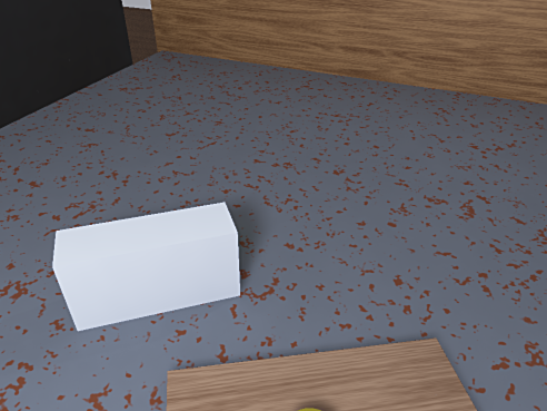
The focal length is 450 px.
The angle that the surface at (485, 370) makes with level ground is 0°.
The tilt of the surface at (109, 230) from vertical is 90°.
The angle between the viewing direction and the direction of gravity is 55°.
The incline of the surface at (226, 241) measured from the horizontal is 89°.
